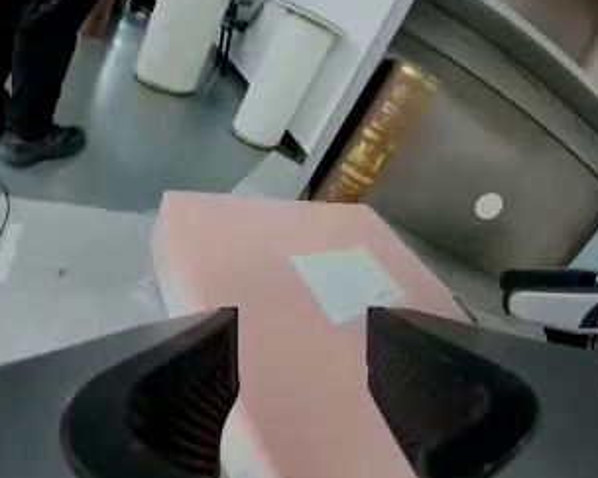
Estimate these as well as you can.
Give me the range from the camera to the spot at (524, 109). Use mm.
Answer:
Close to 360 millimeters.
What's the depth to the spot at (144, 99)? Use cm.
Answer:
Estimated at 130.4 centimeters.
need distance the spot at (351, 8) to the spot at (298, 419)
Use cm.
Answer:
Just about 169.2 centimeters.
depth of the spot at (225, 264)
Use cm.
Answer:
It's about 16.9 centimeters away.
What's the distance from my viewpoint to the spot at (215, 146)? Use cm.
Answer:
Maybe 131.9 centimeters.
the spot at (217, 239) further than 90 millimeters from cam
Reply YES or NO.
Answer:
YES
